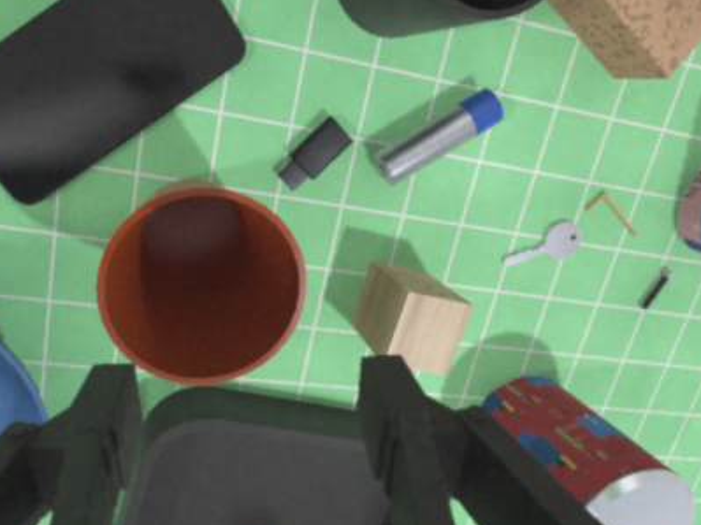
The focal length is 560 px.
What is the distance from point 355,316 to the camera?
349 mm

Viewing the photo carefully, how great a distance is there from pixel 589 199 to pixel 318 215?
17.6 cm

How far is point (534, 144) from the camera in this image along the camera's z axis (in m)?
0.357

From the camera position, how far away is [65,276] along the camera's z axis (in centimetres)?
28.9

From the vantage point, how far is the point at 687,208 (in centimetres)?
39.4

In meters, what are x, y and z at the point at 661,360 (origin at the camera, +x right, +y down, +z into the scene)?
(0.220, 0.072, 0.444)

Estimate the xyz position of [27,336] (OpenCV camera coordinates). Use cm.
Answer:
(-18.1, 4.1, 29.1)

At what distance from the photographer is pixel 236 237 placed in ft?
1.016

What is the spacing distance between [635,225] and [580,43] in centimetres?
12.6

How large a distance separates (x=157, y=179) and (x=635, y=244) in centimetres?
31.1

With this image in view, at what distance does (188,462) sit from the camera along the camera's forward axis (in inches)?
13.54

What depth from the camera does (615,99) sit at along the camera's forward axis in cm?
36.5

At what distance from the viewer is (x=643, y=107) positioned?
1.224ft

